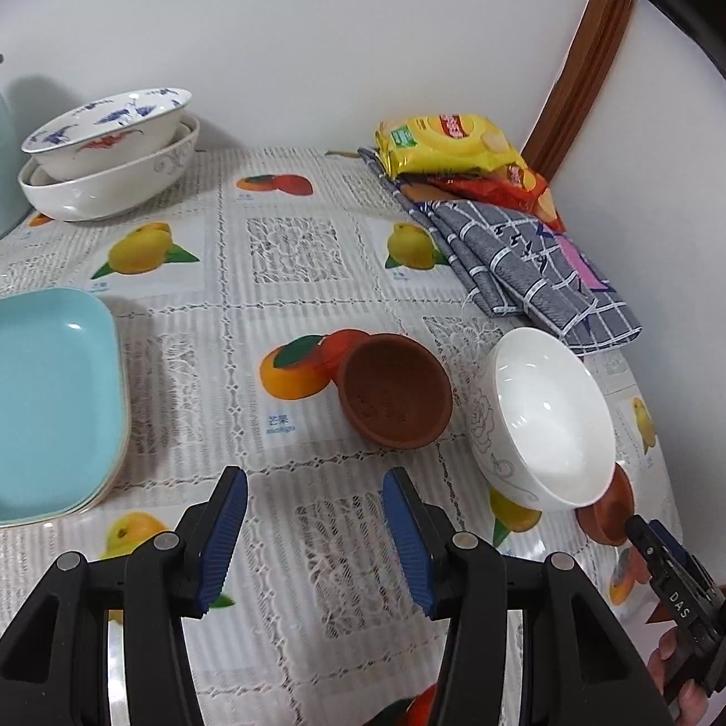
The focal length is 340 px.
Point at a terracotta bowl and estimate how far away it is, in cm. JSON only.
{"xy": [393, 386], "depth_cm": 20.9}
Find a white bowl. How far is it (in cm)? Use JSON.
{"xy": [542, 439], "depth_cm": 21.8}
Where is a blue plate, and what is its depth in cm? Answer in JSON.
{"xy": [27, 422], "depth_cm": 15.7}
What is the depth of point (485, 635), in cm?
4.5
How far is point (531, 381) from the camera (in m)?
0.214
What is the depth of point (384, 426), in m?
0.199
